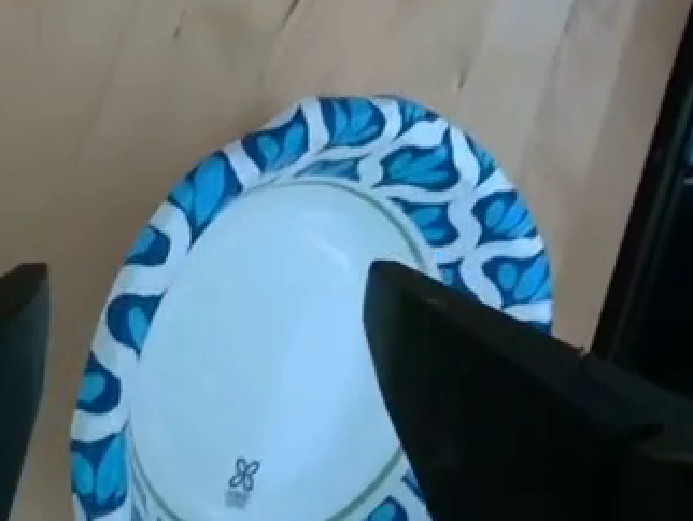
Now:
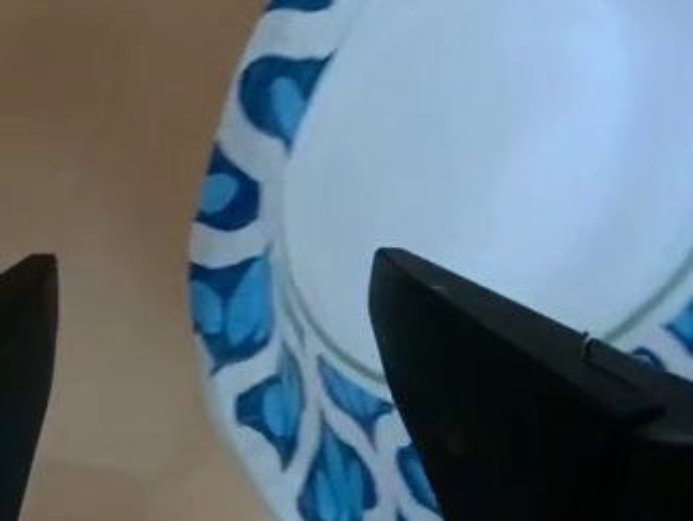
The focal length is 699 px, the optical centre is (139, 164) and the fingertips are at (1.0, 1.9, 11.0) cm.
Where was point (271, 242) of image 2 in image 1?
[125, 424]
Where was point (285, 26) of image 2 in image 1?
[136, 275]
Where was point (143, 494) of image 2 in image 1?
out of view
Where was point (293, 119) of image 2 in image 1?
[141, 335]
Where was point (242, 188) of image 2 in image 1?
[108, 383]
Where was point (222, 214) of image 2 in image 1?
[95, 402]
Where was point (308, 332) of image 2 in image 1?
[149, 498]
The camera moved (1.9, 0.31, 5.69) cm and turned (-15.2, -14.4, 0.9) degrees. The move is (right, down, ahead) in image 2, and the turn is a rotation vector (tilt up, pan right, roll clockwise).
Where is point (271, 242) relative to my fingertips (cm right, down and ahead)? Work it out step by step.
Match in image 1: (125, 424)
Lens distortion: small
With the camera's turn undone = (125, 424) rotated by (15.2, 14.4, -0.9) degrees = (303, 230)
Parallax in x = 303 − 271 = 32 px
Pixels from centre = 303 − 139 = 164 px
Depth = (focal length × move right − pixels from centre × move ahead) ÷ parallax = (699 × 1.9 − 164 × 5.69) ÷ 32 = (1328.1 − 933.16) ÷ 32 = 394.94 ÷ 32 = 12.3 cm
Right of the camera = (x − centre x) × depth ÷ focal length = (271 − 139) × 12.3 ÷ 699 = 2.3 cm
Down from the camera = (y − centre y) × depth ÷ focal length = (242 − 164) × 12.3 ÷ 699 = 1.4 cm
From the fingertips = (right, down, depth) − fingertips = (2.3, 1.4, 12.3) − (1.0, 1.9, 11.0) = (1.3, -0.5, 1.3) cm
Is that point where the fingertips would close? no
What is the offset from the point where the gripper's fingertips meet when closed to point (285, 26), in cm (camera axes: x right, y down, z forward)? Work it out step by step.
Match in image 1: (136, 275)
Lens distortion: small
With the camera's turn undone = (136, 275) rotated by (15.2, 14.4, -0.9) degrees = (316, 87)
Parallax in y = 87 − 26 = 61 px
Pixels from centre = 87 − 164 = -77 px
Depth = (focal length × move down − pixels from centre × move ahead) ÷ parallax = (699 × 0.31 − (-77) × 5.69) ÷ 61 = (216.69 − (-438.13)) ÷ 61 = 654.82 ÷ 61 = 10.7 cm
Right of the camera = (x − centre x) × depth ÷ focal length = (285 − 139) × 10.7 ÷ 699 = 2.2 cm
Down from the camera = (y − centre y) × depth ÷ focal length = (26 − 164) × 10.7 ÷ 699 = -2.1 cm
From the fingertips = (right, down, depth) − fingertips = (2.2, -2.1, 10.7) − (1.0, 1.9, 11.0) = (1.2, -4.0, -0.3) cm
Is that point where the fingertips would close? no
